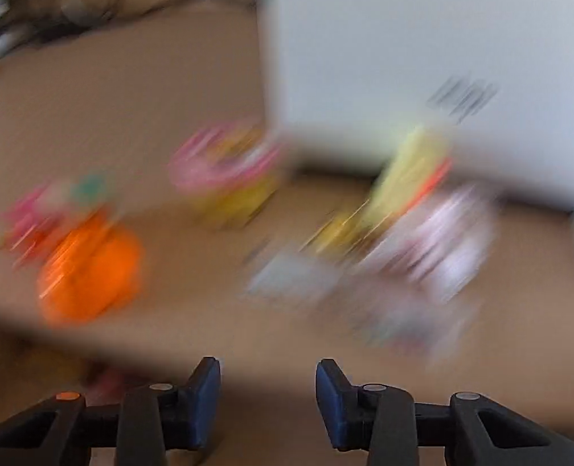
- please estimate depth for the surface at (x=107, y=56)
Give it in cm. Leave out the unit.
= 53.5
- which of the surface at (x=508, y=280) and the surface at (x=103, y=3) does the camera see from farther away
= surface at (x=103, y=3)
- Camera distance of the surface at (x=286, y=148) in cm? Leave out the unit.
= 26.8
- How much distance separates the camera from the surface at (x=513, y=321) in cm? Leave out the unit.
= 20.8
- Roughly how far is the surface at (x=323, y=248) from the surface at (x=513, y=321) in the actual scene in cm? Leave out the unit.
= 11.4
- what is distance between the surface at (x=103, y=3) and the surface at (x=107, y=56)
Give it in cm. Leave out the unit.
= 21.3
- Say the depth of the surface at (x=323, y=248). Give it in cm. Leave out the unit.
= 23.9
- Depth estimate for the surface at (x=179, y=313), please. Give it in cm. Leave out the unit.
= 22.5
